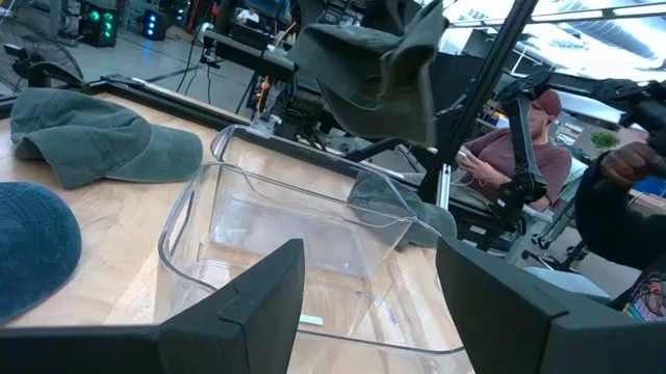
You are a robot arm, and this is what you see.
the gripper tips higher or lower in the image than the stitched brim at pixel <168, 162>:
lower
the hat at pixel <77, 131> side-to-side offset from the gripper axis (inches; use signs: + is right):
-11.7
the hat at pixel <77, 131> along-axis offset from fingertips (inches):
10.7
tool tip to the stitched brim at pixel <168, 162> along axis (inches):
13.6
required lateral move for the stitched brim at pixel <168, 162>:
left
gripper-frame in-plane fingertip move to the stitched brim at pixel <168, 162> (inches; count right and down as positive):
[-9.5, 2.5]
